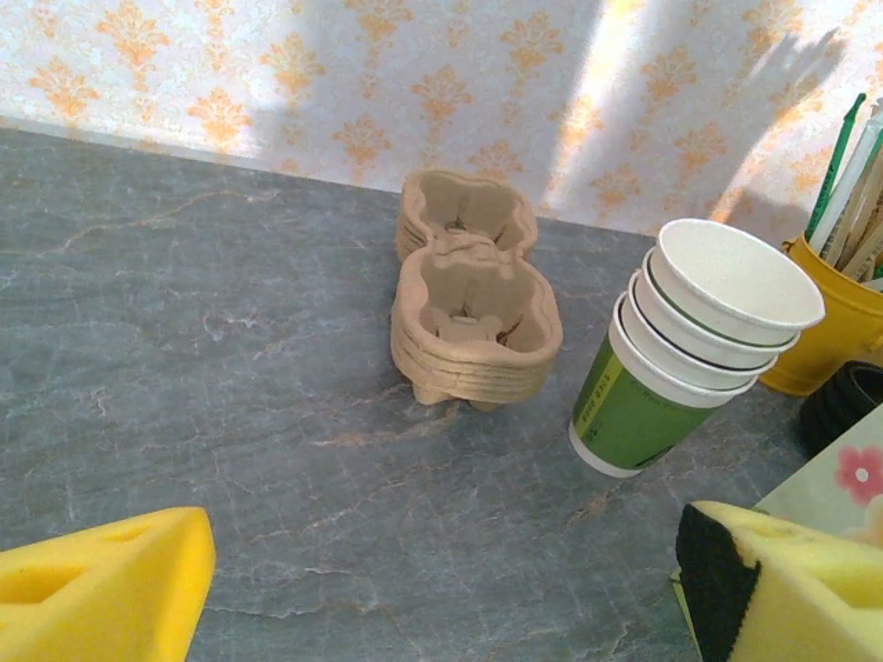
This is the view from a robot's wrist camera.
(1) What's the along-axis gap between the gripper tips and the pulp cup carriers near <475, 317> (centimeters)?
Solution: ~29 centimeters.
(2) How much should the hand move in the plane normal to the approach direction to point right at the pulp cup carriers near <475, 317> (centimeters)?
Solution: Move 2 centimeters to the right and 9 centimeters down.
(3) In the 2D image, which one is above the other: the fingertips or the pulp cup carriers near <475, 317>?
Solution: The pulp cup carriers near <475, 317> appears above the fingertips in the 2D image.
